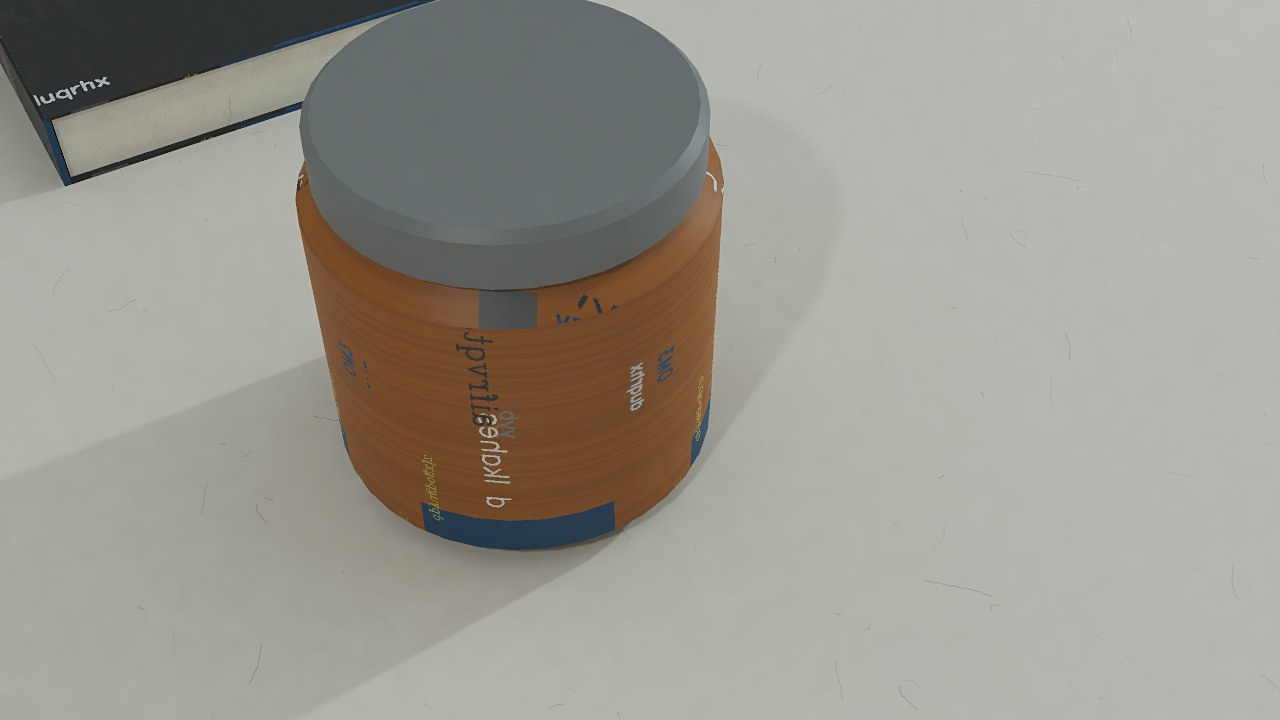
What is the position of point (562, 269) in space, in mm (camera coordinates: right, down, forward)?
(-14, -17, 278)

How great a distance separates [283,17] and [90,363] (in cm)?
12.5

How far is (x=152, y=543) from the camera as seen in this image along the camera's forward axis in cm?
33.9

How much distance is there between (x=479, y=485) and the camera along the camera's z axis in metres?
0.32

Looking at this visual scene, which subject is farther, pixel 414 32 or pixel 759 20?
pixel 759 20

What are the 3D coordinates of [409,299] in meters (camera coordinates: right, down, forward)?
(-0.043, -0.011, 0.284)

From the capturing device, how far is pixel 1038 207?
42.1cm

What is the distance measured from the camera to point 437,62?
1.003ft

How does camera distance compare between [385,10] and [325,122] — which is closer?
[325,122]

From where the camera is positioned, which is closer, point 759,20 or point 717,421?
point 717,421

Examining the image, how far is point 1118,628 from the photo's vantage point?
1.068 ft

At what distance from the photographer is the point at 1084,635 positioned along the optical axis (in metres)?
0.32

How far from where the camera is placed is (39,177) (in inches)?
16.81

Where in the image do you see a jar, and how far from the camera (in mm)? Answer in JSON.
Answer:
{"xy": [514, 264], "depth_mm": 275}

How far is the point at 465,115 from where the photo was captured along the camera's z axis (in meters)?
0.29

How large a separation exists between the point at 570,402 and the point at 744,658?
6.9 centimetres

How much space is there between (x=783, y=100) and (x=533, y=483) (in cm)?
18.6

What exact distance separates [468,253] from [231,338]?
0.438ft
